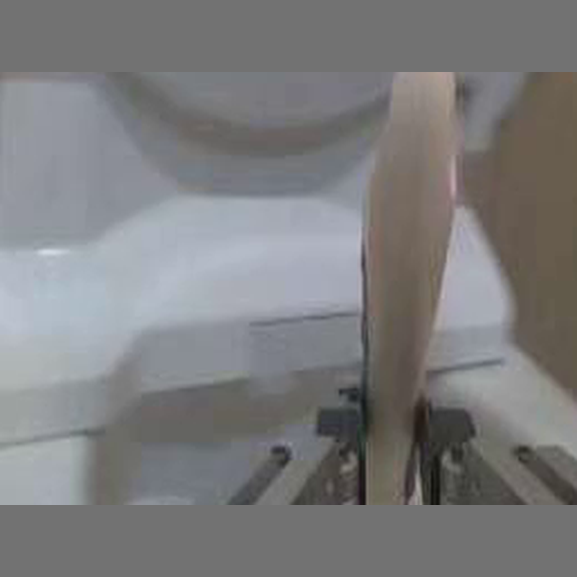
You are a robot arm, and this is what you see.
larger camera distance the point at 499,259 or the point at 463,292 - The point at 499,259.
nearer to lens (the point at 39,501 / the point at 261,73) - The point at 39,501.
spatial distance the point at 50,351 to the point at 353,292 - 18 centimetres.
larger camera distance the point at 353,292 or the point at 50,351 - The point at 353,292.
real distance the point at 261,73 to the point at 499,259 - 61 centimetres.
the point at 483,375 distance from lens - 49 centimetres.
